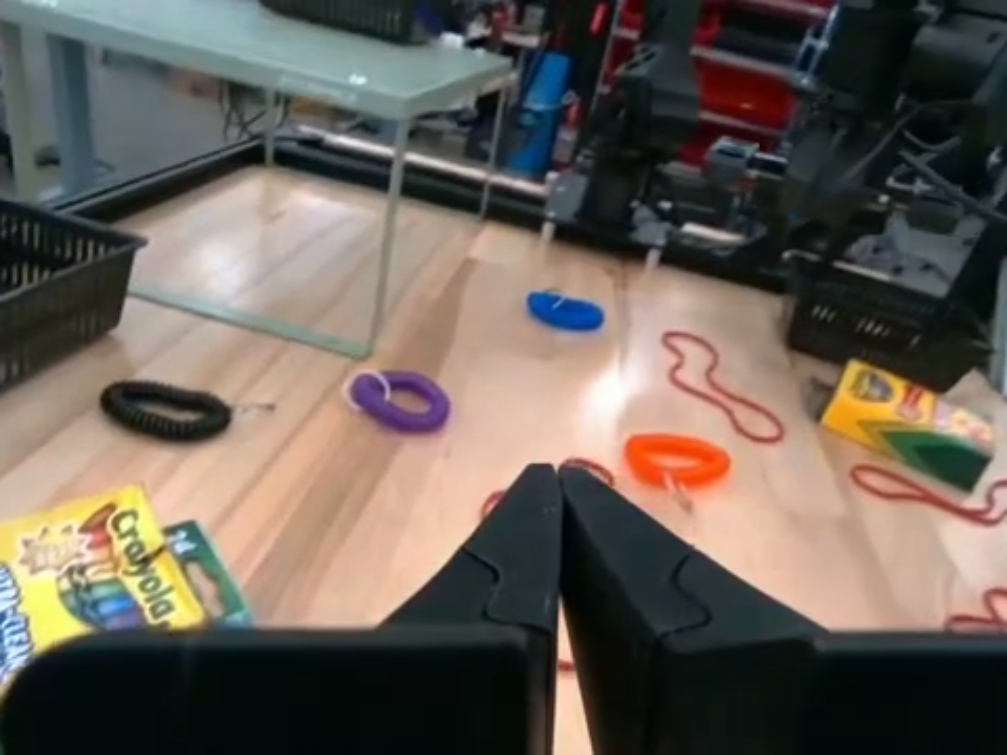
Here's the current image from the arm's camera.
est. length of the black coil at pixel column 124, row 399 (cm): 6.0
